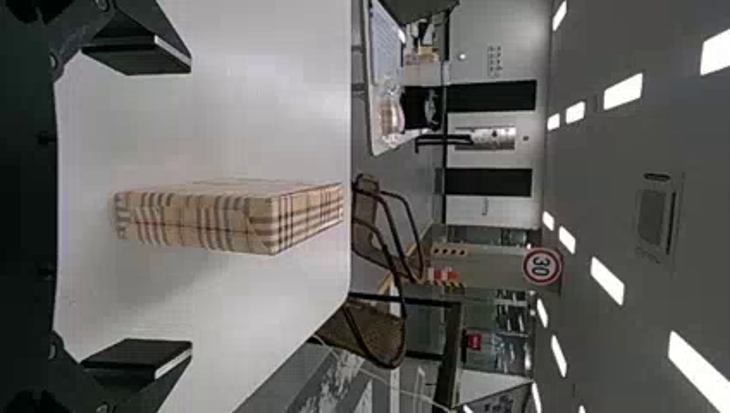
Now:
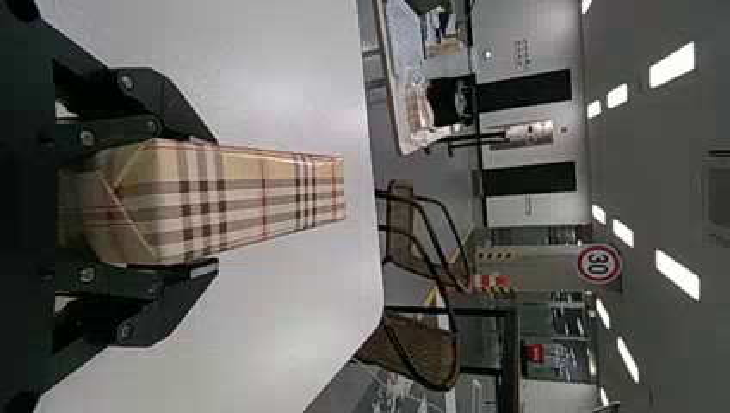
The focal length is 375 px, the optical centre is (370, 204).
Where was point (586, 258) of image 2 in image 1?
[531, 261]
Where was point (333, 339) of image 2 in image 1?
[310, 308]
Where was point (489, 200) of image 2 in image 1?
[449, 198]
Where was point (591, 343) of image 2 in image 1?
[529, 339]
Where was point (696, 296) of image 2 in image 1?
[620, 302]
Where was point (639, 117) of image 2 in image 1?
[593, 136]
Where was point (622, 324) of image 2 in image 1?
[558, 324]
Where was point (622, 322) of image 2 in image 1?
[558, 322]
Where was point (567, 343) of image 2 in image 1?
[507, 338]
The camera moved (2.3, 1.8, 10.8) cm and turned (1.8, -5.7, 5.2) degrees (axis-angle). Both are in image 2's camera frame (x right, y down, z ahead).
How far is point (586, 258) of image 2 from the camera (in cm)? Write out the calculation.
Match in image 1: (531, 261)
Lens distortion: small
With the camera's turn undone = (531, 261) rotated by (-1.8, 5.7, -5.2) degrees = (584, 259)
Parallax in x = 584 - 586 = -2 px, too small to triangulate
Depth by eye ≈ 418.2 cm
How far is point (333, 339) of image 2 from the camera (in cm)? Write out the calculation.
Match in image 1: (310, 308)
Lens distortion: small
With the camera's turn undone = (310, 308) rotated by (-1.8, 5.7, -5.2) degrees = (358, 323)
Parallax in x = 358 - 333 = 25 px
Pixels from centre = 358 - 370 = -12 px
Depth = (focal length × move right - pixels from centre × move ahead) / parallax = (375 × 2.3 - (-12) × 10.8) / 25 = (862.5 - (-129.6)) / 25 = 992.1 / 25 = 39.7 cm
